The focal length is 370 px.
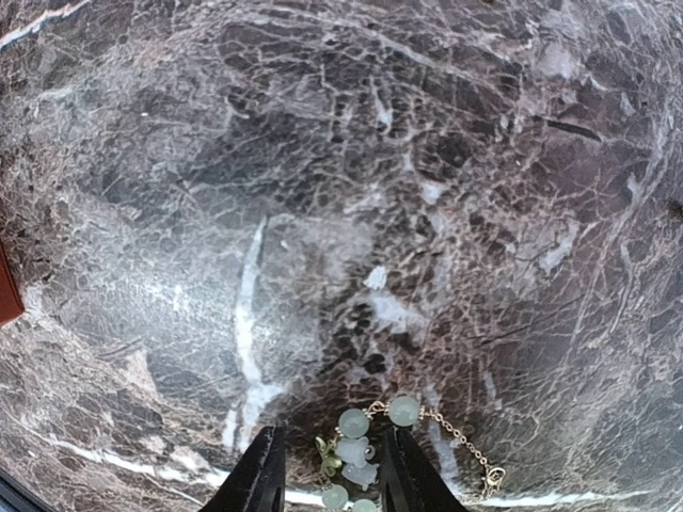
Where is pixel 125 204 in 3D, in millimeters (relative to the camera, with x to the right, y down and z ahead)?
(-58, -15, 92)

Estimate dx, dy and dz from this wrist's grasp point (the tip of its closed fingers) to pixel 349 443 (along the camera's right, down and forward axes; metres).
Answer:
(0.005, 0.001, 0.002)

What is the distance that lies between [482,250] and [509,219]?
1.0cm

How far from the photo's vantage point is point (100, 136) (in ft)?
0.293

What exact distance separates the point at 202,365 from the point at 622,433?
14.0 cm

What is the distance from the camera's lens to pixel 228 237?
0.090m

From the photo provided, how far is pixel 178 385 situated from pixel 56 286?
55 mm

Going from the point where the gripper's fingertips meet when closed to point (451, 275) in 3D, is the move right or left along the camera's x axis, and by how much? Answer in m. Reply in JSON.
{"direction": "right", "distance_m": 0.029}

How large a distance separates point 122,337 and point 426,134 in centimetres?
10.4

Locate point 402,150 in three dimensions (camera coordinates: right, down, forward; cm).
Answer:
(1.7, -2.5, 8.2)

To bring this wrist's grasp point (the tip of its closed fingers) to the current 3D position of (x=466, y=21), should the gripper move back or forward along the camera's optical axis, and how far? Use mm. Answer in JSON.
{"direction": "back", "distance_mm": 19}

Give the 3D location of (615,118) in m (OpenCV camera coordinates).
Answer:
(0.077, -0.038, 0.074)

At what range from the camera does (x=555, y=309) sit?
84 mm

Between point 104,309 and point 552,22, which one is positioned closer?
point 552,22

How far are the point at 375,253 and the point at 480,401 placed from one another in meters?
0.051

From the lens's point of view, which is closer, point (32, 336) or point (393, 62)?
point (393, 62)

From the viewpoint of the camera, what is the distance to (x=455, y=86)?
78 millimetres

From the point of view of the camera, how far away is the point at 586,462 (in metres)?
0.090

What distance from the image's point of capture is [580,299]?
8.3 centimetres

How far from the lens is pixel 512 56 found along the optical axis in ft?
0.246

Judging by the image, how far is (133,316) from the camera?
9.7cm

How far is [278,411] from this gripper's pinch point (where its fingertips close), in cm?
1.8

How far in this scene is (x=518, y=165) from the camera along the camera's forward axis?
80mm

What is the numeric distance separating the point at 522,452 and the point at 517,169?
0.084 metres
